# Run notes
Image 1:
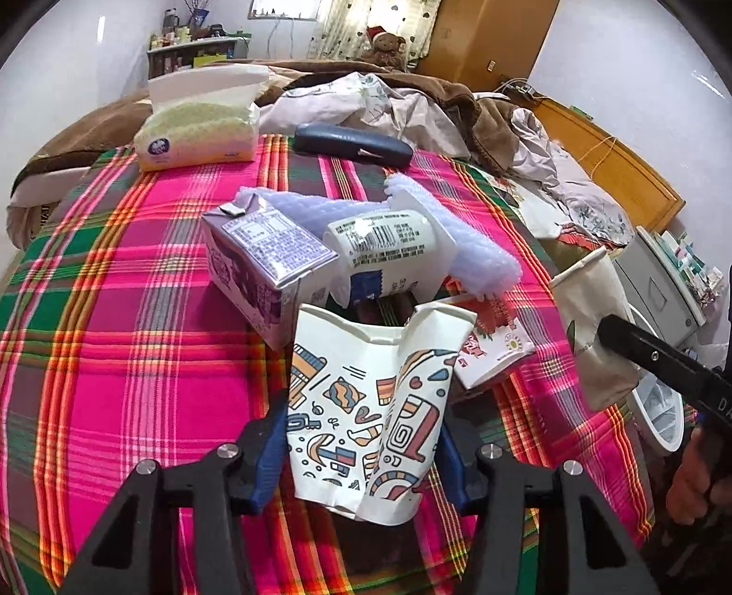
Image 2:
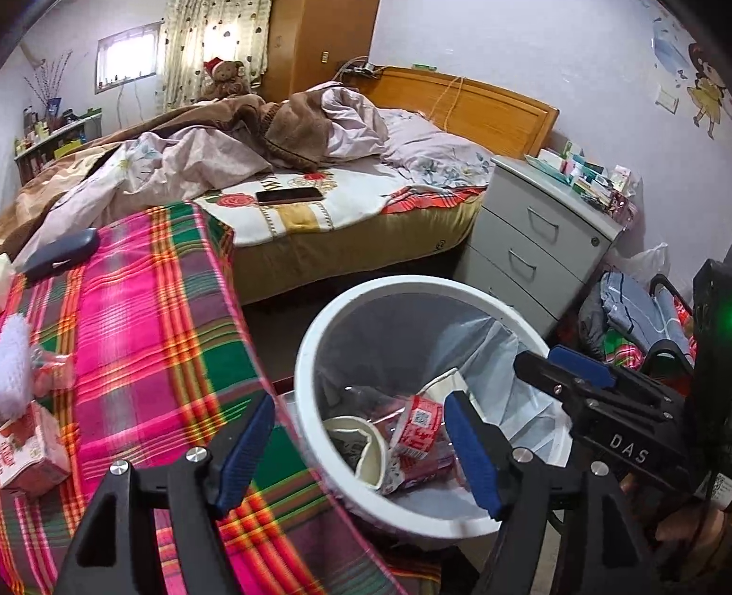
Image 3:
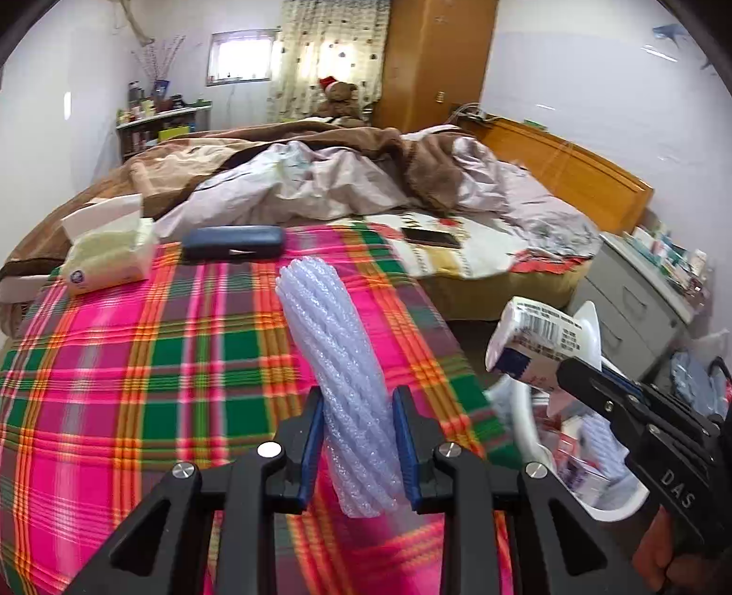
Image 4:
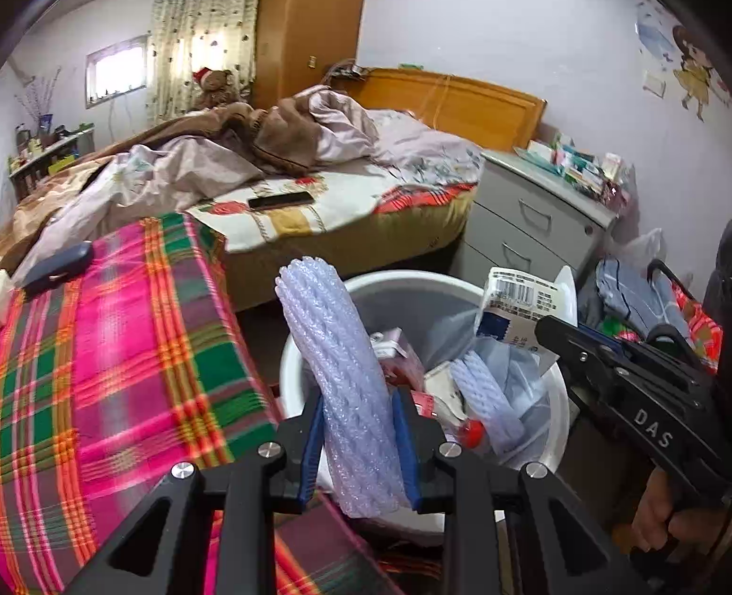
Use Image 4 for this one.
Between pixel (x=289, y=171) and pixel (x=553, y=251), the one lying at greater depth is pixel (x=289, y=171).
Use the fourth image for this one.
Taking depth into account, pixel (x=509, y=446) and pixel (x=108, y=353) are 38 centimeters apart.
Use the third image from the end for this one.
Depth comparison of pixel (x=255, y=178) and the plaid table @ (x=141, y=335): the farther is pixel (x=255, y=178).
